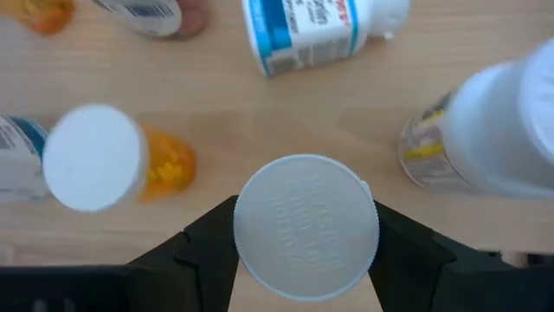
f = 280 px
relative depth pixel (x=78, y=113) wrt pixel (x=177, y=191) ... -4.8 cm
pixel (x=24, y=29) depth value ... 21.2 cm
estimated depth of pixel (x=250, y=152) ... 17.7 cm
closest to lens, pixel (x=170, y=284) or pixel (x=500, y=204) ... pixel (x=170, y=284)
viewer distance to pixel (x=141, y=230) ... 18.3 cm
